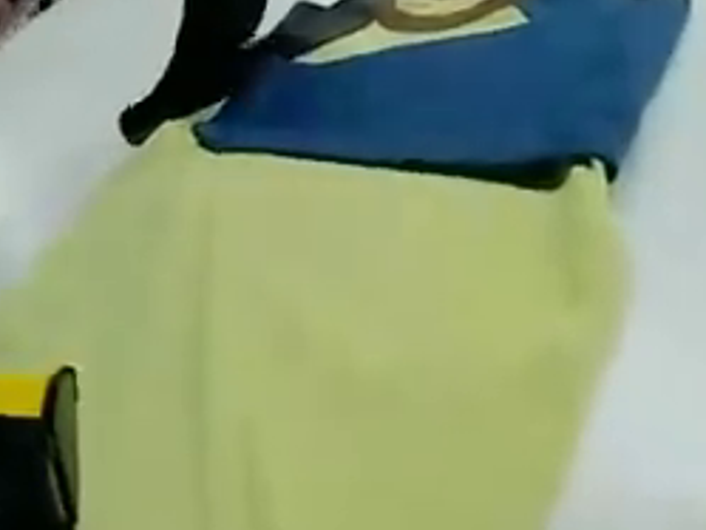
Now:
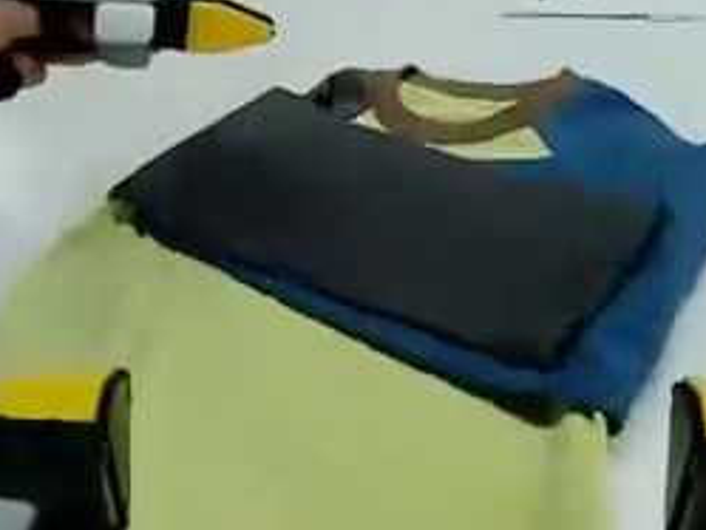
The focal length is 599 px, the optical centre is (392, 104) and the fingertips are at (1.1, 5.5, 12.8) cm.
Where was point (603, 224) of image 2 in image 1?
[577, 55]
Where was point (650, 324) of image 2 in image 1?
[624, 108]
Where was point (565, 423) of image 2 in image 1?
[569, 179]
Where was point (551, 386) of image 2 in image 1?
[553, 155]
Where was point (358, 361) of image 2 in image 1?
[384, 187]
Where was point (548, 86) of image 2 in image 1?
out of view
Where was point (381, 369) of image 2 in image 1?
[405, 187]
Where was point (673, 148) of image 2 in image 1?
[629, 1]
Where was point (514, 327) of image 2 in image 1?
[511, 137]
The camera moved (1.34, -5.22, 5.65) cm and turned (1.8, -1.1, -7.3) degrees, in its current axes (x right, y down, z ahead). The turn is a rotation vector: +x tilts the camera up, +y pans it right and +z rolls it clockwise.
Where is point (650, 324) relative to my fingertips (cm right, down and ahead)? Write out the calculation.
Match in image 1: (624, 108)
Lens distortion: too large to triangulate
Depth ≈ 18.1 cm
Right of the camera ≈ 8.8 cm
Down from the camera ≈ 7.5 cm
From the fingertips = (right, down, depth) − fingertips = (8.8, 7.5, 18.1) − (1.1, 5.5, 12.8) = (7.7, 2.0, 5.3) cm
Would the fingertips close on that exact spot? no
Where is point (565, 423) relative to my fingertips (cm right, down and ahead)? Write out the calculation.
Match in image 1: (569, 179)
Lens distortion: too large to triangulate
Depth ≈ 16.1 cm
Right of the camera ≈ 5.4 cm
Down from the camera ≈ 9.9 cm
From the fingertips = (right, down, depth) − fingertips = (5.4, 9.9, 16.1) − (1.1, 5.5, 12.8) = (4.3, 4.4, 3.3) cm
Would the fingertips close on that exact spot? no
